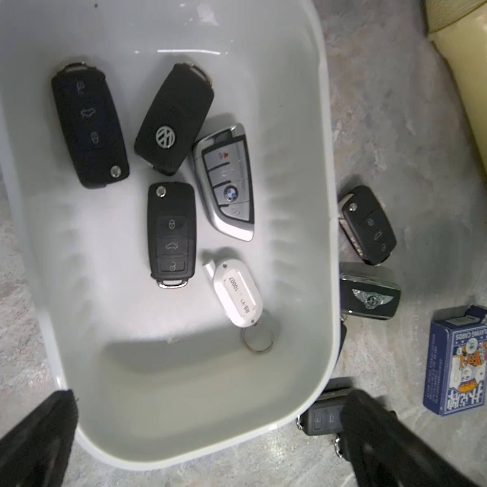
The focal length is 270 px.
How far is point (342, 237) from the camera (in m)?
0.240
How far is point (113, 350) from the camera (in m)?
0.205
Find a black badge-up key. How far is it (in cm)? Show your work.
Location: (172, 197)
Opposite edges: (147, 235), (195, 235)
Span in the image = 195 − 147 = 48 px
Real span ≈ 3.3 cm
Distance = focal length × real span ÷ span in the image = 270 × 3.3 ÷ 48 = 18.6 cm
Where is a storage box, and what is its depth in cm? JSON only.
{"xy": [461, 337], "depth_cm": 26.9}
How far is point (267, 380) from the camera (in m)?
0.198
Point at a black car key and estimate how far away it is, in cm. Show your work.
Location: (80, 88)
Opposite edges: (63, 132), (117, 116)
Span in the image = √((117 − 63)² + (132 − 116)²) = 56 px
Real span ≈ 3.3 cm
Distance = focal length × real span ÷ span in the image = 270 × 3.3 ÷ 56 = 15.9 cm
